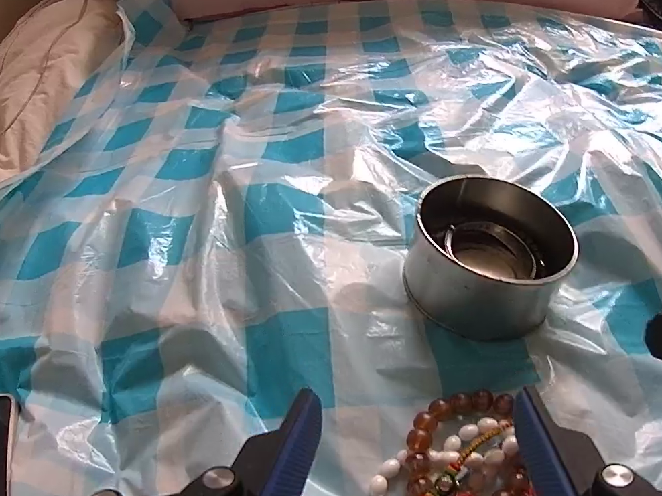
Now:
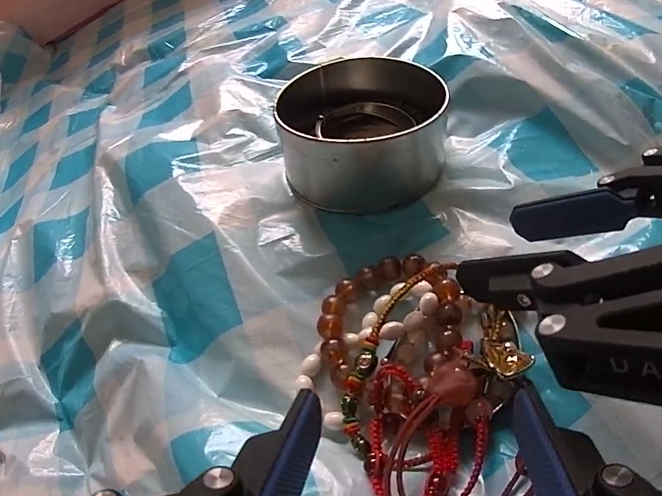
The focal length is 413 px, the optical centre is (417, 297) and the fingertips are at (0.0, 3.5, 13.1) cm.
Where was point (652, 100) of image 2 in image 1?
out of view
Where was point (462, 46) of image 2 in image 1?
[591, 194]
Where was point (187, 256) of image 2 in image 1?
[294, 320]
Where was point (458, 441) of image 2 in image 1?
out of view
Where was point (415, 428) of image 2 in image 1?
out of view
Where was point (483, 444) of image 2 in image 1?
out of view
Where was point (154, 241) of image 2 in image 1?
[260, 289]
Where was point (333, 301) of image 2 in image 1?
[426, 418]
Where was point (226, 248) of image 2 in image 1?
[335, 329]
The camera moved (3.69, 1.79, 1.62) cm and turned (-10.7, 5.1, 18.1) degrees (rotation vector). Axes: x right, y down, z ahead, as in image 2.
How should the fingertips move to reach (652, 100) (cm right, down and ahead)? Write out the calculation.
Match in image 1: out of view, so can't triangulate
Estimated depth: about 22.6 cm
Right of the camera: about 16.2 cm
Down from the camera: about -13.5 cm
From the fingertips = (right, down, depth) - fingertips = (16.2, -13.5, 22.6) - (0.0, 3.5, 13.1) = (16.2, -17.0, 9.5) cm
Would closing now pinch that exact spot? no
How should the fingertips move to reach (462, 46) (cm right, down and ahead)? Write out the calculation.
Match in image 1: (591, 194)
Lens distortion: too large to triangulate
Estimated depth: about 25.9 cm
Right of the camera: about 3.3 cm
Down from the camera: about -18.3 cm
From the fingertips = (right, down, depth) - fingertips = (3.3, -18.3, 25.9) - (0.0, 3.5, 13.1) = (3.3, -21.8, 12.8) cm
Would closing now pinch that exact spot? no
